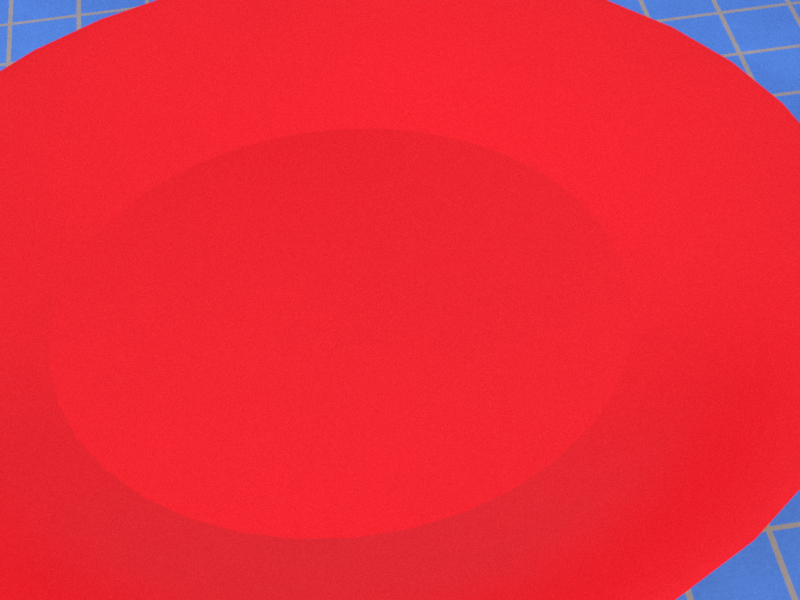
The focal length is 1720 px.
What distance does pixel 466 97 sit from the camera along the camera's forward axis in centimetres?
43.0

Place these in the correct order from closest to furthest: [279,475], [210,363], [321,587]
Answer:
[321,587]
[279,475]
[210,363]

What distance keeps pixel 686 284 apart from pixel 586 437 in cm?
4.7

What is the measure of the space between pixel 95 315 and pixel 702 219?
0.454 feet

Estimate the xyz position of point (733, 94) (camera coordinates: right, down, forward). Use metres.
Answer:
(0.079, -0.049, 0.406)

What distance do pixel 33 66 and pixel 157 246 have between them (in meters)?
0.064

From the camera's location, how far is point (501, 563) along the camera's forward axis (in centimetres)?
32.1

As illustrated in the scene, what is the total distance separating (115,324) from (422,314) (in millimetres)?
69

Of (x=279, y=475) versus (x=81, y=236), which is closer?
(x=279, y=475)

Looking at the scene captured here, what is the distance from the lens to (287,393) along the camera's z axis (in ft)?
1.198

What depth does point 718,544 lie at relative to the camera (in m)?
0.309

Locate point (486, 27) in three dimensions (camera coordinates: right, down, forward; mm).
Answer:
(22, -70, 438)

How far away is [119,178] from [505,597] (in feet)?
0.528

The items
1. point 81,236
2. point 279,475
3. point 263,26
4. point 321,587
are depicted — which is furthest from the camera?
point 263,26

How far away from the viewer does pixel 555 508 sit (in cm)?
33.3

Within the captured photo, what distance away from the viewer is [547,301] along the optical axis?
14.99 inches

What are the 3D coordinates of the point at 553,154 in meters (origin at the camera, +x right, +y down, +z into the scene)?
(0.037, -0.035, 0.415)

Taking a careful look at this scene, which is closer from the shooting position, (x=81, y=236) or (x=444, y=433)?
(x=444, y=433)

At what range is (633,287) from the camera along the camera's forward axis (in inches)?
15.05

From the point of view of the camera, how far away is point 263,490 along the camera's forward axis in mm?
346

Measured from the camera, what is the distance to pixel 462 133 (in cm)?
42.5

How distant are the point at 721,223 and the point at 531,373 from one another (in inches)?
2.28

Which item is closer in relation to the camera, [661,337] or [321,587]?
[321,587]
